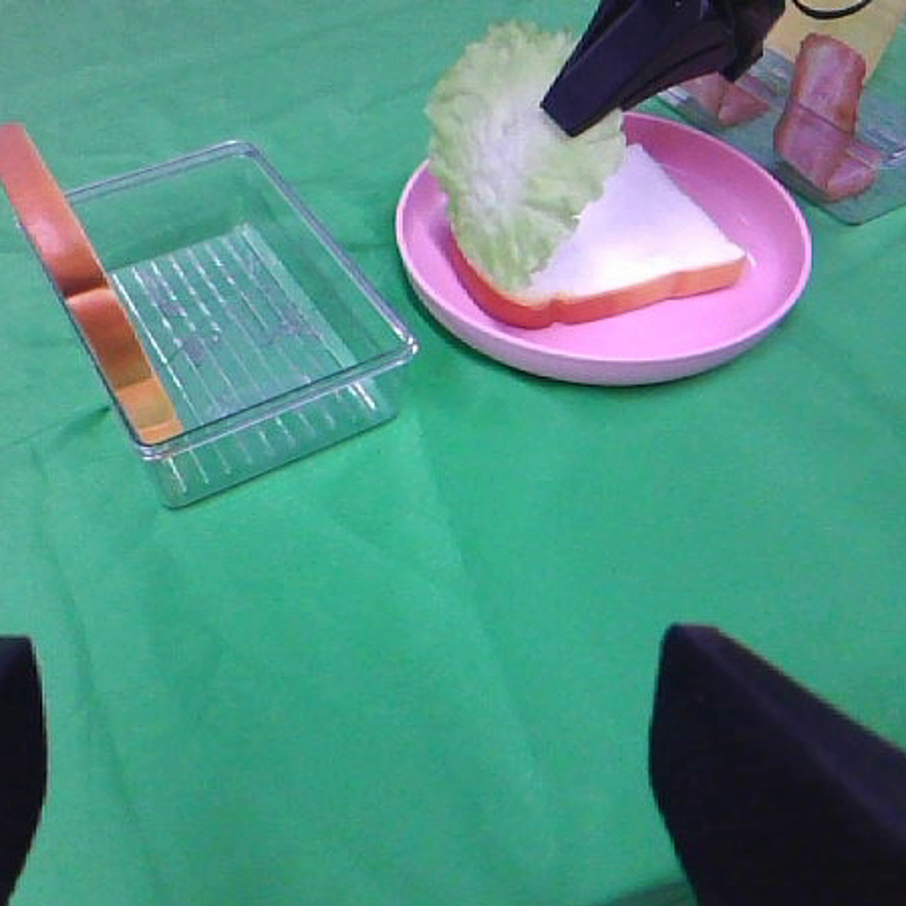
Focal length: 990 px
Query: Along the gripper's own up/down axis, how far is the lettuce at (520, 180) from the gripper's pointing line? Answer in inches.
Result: Up by 0.8 inches
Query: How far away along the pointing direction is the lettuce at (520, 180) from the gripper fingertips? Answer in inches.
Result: 14.6 inches
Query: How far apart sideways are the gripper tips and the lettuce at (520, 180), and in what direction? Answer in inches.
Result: Right by 3.4 inches
